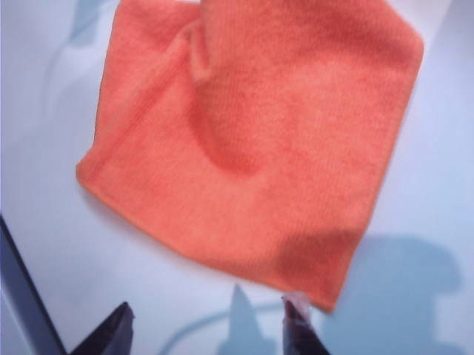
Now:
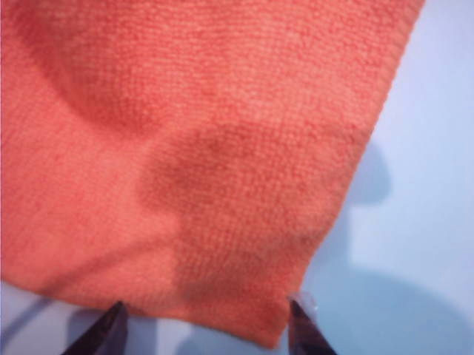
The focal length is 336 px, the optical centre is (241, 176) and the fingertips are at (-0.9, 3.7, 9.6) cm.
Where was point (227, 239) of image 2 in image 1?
[298, 226]
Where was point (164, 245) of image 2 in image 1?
[261, 232]
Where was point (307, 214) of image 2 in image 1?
[347, 215]
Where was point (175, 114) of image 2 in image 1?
[268, 161]
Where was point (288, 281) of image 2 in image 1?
[339, 264]
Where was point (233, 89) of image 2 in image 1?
[300, 145]
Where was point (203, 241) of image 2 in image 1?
[284, 227]
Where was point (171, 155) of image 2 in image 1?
[265, 184]
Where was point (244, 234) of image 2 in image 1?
[308, 223]
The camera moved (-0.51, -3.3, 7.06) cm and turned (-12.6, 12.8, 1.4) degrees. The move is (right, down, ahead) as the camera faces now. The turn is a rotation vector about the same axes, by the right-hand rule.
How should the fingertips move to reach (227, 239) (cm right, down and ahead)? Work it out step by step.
Match in image 1: (298, 226)
Lens distortion: small
With the camera's turn undone = (298, 226) rotated by (12.6, -12.8, -1.4) degrees = (222, 151)
Parallax in y = 151 - 239 = -88 px
Pixels from centre = 151 - 176 = -25 px
Depth = (focal length * move down - pixels from centre * move ahead) / parallax = (336 * (-3.3) - (-25) * 7.06) / (-88) = (-1108.8 - (-176.5)) / (-88) = -932.3 / (-88) = 10.6 cm
Right of the camera = (x - centre x) * depth / focal length = (227 - 241) * 10.6 / 336 = -0.4 cm
Down from the camera = (y - centre y) * depth / focal length = (239 - 176) * 10.6 / 336 = 2.0 cm
From the fingertips = (right, down, depth) - fingertips = (-0.4, 2.0, 10.6) - (-0.9, 3.7, 9.6) = (0.5, -1.7, 1.0) cm
Between the fingers? no
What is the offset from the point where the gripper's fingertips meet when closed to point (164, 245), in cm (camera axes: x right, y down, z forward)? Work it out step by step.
Match in image 1: (261, 232)
Lens distortion: small
With the camera's turn undone = (261, 232) rotated by (12.6, -12.8, -1.4) degrees = (186, 158)
Parallax in y = 158 - 245 = -87 px
Pixels from centre = 158 - 176 = -18 px
Depth = (focal length * move down - pixels from centre * move ahead) / parallax = (336 * (-3.3) - (-18) * 7.06) / (-87) = (-1108.8 - (-127.08)) / (-87) = -981.72 / (-87) = 11.3 cm
Right of the camera = (x - centre x) * depth / focal length = (164 - 241) * 11.3 / 336 = -2.6 cm
Down from the camera = (y - centre y) * depth / focal length = (245 - 176) * 11.3 / 336 = 2.3 cm
From the fingertips = (right, down, depth) - fingertips = (-2.6, 2.3, 11.3) - (-0.9, 3.7, 9.6) = (-1.7, -1.4, 1.7) cm
Between the fingers? no
